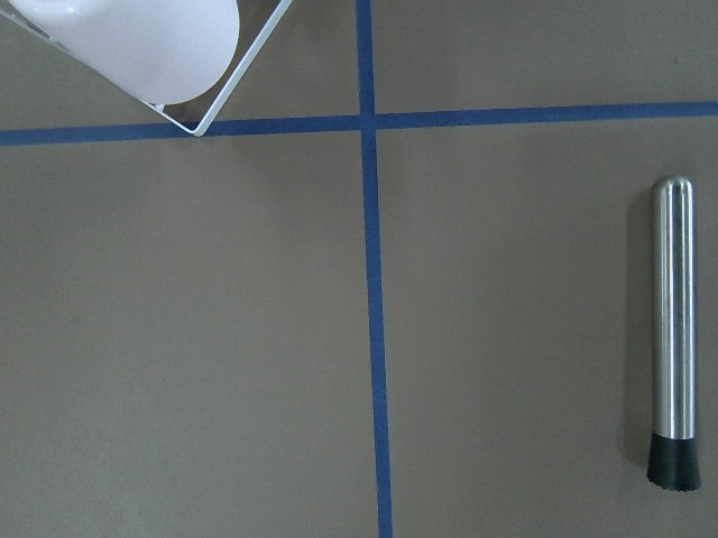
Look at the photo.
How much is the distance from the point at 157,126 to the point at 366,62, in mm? 143 millimetres
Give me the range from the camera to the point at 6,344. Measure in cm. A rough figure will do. Close to 36 centimetres.
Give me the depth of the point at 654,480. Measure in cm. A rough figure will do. I'd estimate 35 centimetres.
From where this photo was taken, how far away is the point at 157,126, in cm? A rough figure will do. I'd estimate 34 centimetres.
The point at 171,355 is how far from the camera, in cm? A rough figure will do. Its depth is about 36 centimetres.
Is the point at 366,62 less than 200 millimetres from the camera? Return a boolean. false
